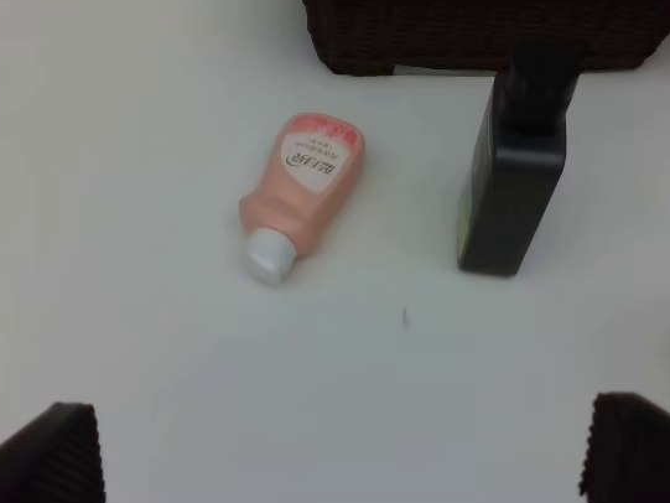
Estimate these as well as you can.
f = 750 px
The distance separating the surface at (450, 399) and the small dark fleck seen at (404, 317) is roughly 5 centimetres.
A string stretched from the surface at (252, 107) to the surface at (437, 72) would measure 13 centimetres.
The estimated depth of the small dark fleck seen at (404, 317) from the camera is 42 centimetres.
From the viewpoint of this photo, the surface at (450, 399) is 39 centimetres away.
